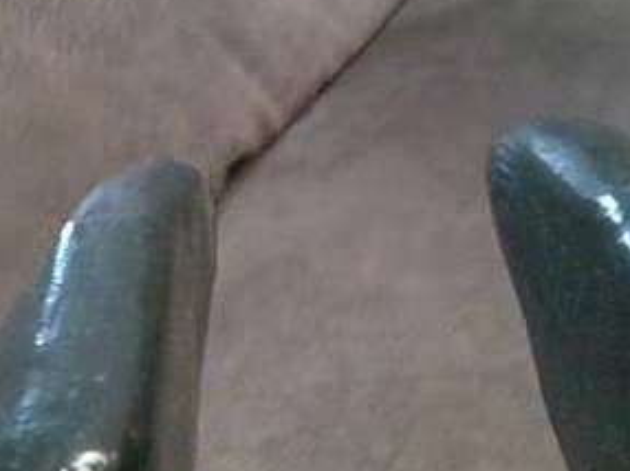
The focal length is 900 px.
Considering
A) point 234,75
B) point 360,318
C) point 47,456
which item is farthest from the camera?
point 234,75

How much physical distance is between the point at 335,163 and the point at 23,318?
0.952ft

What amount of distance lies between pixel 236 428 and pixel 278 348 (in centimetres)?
3.0

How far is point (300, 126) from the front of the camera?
0.377m

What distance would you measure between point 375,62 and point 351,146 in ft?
0.269

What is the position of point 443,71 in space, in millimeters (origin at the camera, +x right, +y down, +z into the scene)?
(59, -77, 415)

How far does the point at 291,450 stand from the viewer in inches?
10.02

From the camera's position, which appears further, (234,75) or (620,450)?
(234,75)

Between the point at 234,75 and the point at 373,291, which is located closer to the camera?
the point at 373,291

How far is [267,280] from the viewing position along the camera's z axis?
0.981ft

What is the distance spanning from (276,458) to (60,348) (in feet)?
0.657

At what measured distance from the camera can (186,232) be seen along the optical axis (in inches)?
3.14

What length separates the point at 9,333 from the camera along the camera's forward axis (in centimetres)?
6.5

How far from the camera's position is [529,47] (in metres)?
0.433

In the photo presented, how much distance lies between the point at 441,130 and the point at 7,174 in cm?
18.9

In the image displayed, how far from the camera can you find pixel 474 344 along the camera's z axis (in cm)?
27.6

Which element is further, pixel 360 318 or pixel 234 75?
pixel 234 75

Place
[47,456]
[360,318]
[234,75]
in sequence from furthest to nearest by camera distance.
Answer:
[234,75]
[360,318]
[47,456]

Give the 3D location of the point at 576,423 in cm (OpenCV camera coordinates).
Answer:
(2.4, 1.7, 8.4)

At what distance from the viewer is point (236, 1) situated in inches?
13.82

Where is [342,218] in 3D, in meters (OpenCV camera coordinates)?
(0.009, -0.006, 0.323)

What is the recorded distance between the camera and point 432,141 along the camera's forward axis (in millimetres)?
360
